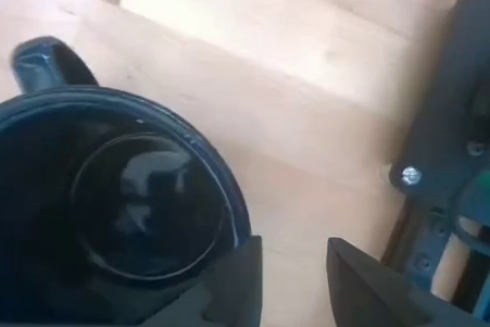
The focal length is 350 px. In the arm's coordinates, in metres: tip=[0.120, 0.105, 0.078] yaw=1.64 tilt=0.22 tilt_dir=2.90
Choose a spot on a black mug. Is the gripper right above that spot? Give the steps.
Black mug: pixel (25, 199)
Going straight down, the gripper lands at: (269, 193)
Error right in the picture ≈ -0.102 m
Error up in the picture ≈ 0.011 m
Picture right, in the arm's axes = (cos(yaw), sin(yaw)) = (cos(1.64), sin(1.64)) = (-0.069, 0.998)
Picture up, in the arm's axes = (-sin(yaw), cos(yaw)) = (-0.998, -0.069)
Move = error right * picture right + error up * picture up = -0.102 * (-0.069, 0.998) + 0.011 * (-0.998, -0.069) = (-0.004, -0.103) m
New position = tip + move = (0.120, 0.105) + (-0.004, -0.103) = (0.116, 0.002) m
Length of the move = sqrt((-0.004)^2 + (-0.103)^2) = 0.103 m
Lined up (within 0.02 m)? 0.103 >= 0.02, so no
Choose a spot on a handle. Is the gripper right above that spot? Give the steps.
Handle: pixel (47, 65)
Going straight down, the gripper lands at: (269, 193)
Error right in the picture ≈ -0.084 m
Error up in the picture ≈ 0.059 m
Picture right, in the arm's axes = (cos(yaw), sin(yaw)) = (cos(1.64), sin(1.64)) = (-0.069, 0.998)
Picture up, in the arm's axes = (-sin(yaw), cos(yaw)) = (-0.998, -0.069)
Move = error right * picture right + error up * picture up = -0.084 * (-0.069, 0.998) + 0.059 * (-0.998, -0.069) = (-0.053, -0.088) m
New position = tip + move = (0.120, 0.105) + (-0.053, -0.088) = (0.067, 0.017) m
Length of the move = sqrt((-0.053)^2 + (-0.088)^2) = 0.103 m
Lined up (within 0.02 m)? 0.103 >= 0.02, so no
